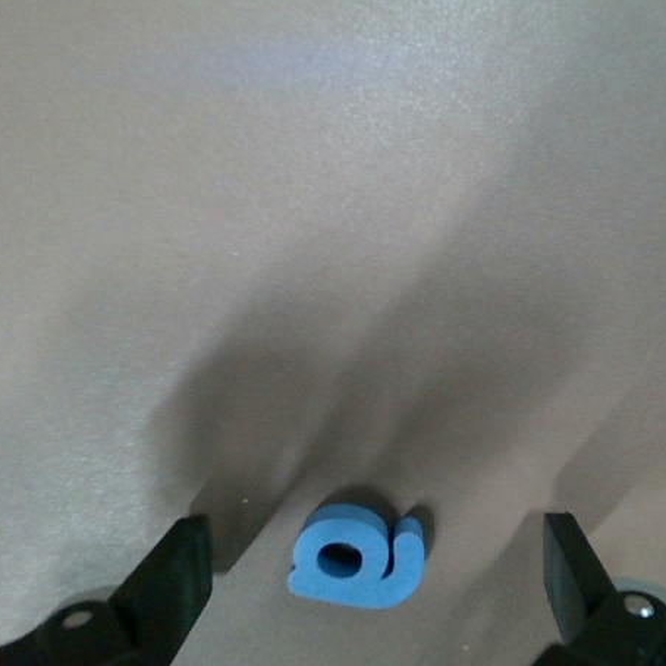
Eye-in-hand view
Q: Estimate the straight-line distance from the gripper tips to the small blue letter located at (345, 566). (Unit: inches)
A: About 0.8 inches straight-line.
